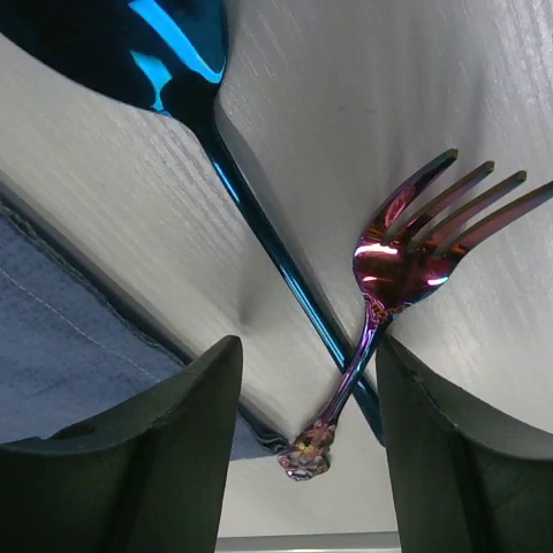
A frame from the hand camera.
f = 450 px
**Question:** If this photo were flipped horizontally, left to right, would the blue spoon @ (171, 52) be on the left or right side of the purple iridescent fork @ (411, 247)?
**Answer:** right

**Question:** Would pushing the purple iridescent fork @ (411, 247) to the right, as seen from the camera, move it toward the blue spoon @ (171, 52)?
**Answer:** no

